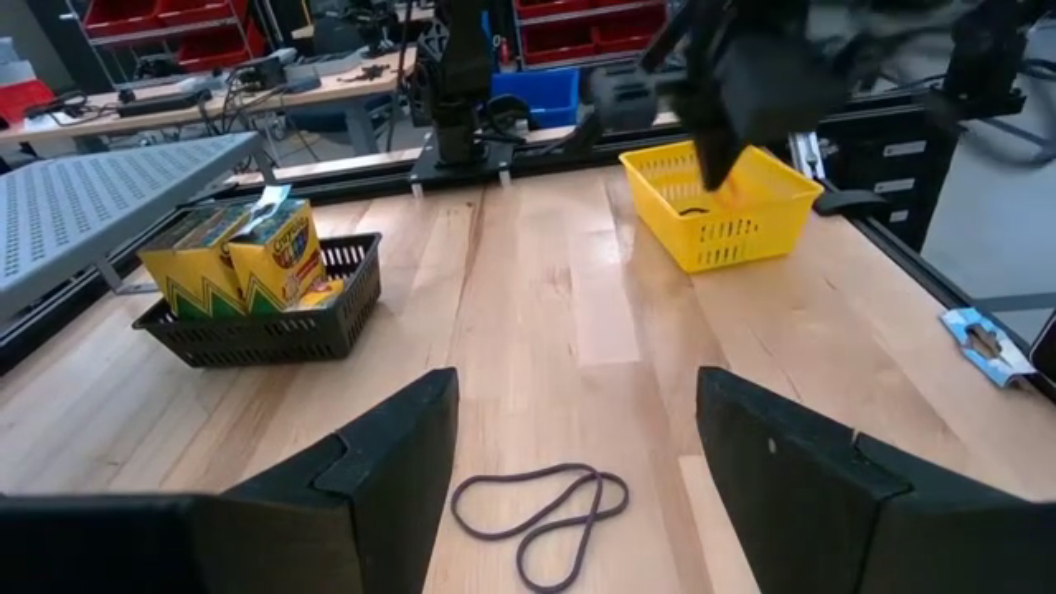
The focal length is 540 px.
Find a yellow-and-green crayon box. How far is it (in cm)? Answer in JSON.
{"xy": [276, 256], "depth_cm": 35.9}
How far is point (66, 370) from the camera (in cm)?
43.6
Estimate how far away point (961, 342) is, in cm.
31.2
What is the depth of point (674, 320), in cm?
37.6
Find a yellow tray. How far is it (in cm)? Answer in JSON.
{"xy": [735, 225], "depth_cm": 39.6}
